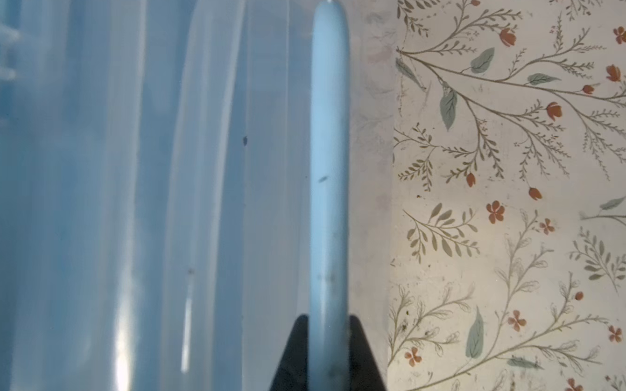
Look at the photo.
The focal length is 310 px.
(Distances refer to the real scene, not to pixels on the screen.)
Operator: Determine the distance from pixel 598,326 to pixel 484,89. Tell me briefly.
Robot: About 20 cm, straight-line.
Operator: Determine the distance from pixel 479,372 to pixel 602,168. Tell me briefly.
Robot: About 19 cm, straight-line.
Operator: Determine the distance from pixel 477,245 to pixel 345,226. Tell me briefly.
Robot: About 23 cm, straight-line.
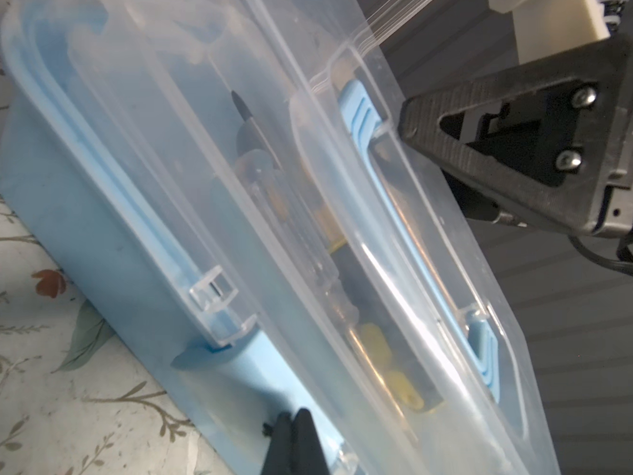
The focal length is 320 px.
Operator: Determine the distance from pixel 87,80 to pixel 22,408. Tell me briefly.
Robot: About 11 cm, straight-line.
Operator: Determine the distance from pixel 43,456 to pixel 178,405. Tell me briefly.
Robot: About 5 cm, straight-line.
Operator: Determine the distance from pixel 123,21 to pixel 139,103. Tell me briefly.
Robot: About 2 cm, straight-line.
